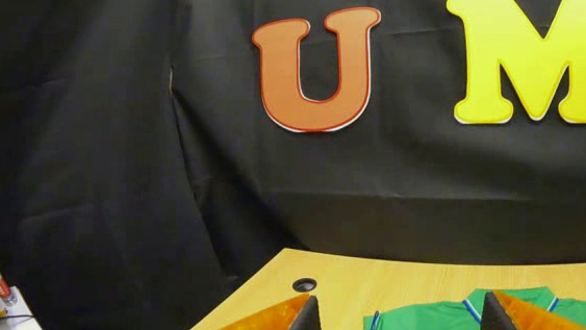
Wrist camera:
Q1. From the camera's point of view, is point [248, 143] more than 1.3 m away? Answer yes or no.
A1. no

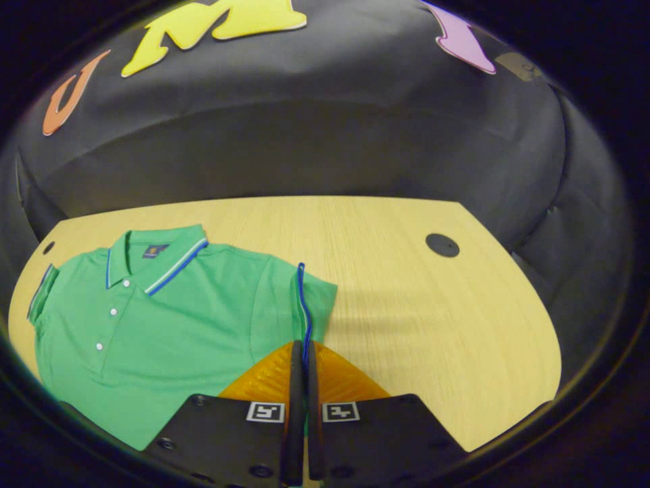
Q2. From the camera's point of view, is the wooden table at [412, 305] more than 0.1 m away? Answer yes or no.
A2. yes

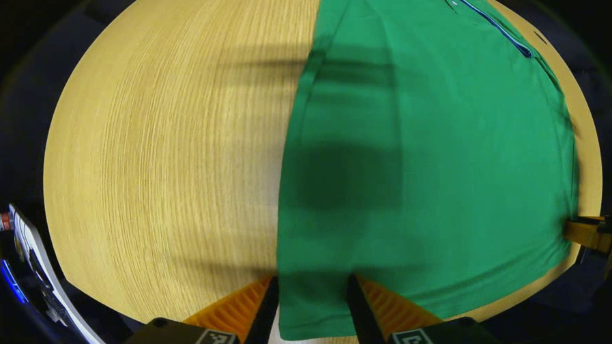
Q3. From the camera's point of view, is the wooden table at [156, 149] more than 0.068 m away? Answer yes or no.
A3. yes

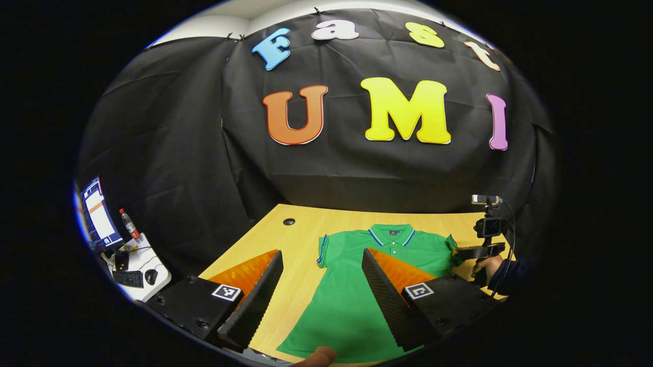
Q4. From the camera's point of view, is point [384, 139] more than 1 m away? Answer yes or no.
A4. no

